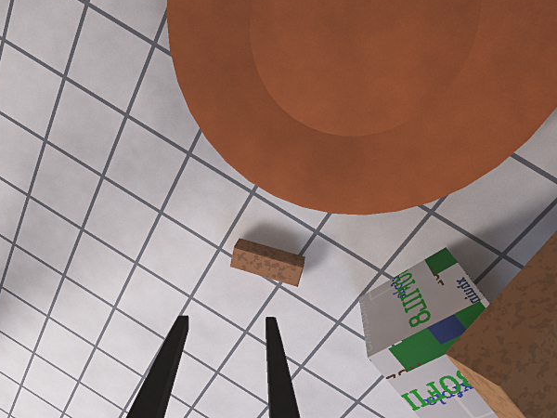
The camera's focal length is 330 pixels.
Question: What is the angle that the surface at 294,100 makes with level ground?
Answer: 0°

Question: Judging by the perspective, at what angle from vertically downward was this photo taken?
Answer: 21°

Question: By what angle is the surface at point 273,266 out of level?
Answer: 0°

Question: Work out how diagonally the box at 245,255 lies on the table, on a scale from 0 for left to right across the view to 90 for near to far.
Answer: 13°

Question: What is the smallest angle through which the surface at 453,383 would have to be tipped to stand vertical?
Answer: 90°

